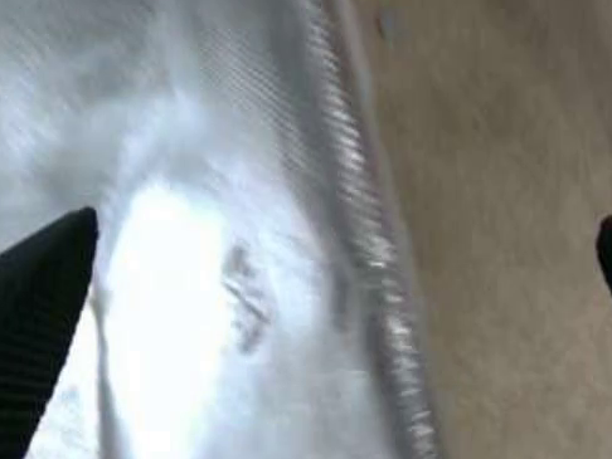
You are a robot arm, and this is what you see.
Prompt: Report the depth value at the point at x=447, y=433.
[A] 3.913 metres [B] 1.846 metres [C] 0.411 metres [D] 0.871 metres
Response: C

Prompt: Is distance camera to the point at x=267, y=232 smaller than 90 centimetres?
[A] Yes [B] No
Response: A

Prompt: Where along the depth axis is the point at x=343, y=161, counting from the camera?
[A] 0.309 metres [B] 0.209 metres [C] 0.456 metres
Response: C

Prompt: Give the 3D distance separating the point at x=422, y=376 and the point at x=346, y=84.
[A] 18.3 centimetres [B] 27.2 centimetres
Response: A

